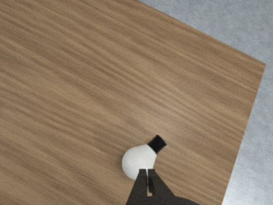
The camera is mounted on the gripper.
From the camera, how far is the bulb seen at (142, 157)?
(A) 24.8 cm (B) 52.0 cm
A
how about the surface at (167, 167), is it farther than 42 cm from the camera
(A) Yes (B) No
B
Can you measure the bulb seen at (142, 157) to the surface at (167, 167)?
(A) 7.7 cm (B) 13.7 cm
A
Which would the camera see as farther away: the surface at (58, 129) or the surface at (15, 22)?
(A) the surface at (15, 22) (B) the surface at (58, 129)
A
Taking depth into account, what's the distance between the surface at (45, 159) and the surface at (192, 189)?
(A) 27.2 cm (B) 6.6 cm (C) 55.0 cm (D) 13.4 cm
A
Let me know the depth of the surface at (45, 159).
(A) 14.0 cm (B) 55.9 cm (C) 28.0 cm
C
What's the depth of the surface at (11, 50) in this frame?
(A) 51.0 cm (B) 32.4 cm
B
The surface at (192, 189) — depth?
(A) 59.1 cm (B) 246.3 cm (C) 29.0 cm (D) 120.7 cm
C
